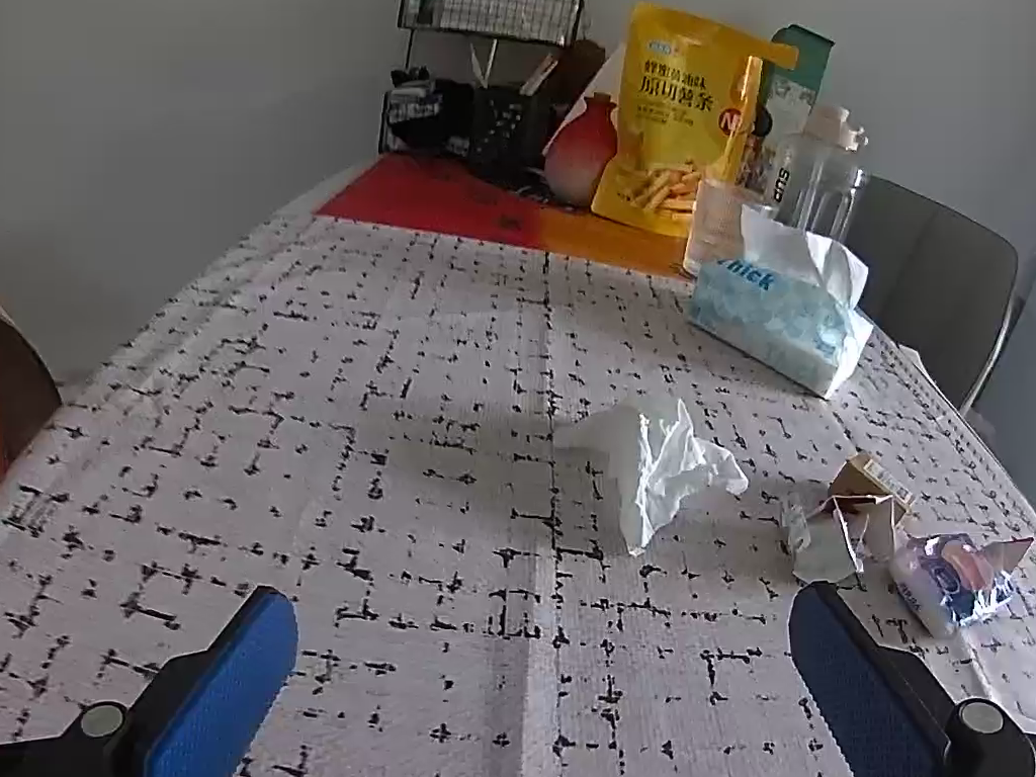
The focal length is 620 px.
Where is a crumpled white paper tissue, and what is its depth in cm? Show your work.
Location: (658, 470)
Edge pixels: (617, 406), (680, 510)
Span in pixels = sqrt((680 - 617)**2 + (510 - 406)**2) = 122 px
Actual span ~ 6.0 cm
Depth = focal length * actual span / span in pixels = 620 * 6.0 / 122 = 30.5 cm
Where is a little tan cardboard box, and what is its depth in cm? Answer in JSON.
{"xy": [871, 482], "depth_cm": 31.5}
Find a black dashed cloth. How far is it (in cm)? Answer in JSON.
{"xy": [438, 728], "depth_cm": 18.6}
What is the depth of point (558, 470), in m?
0.315
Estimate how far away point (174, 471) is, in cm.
25.2
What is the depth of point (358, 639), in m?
0.208
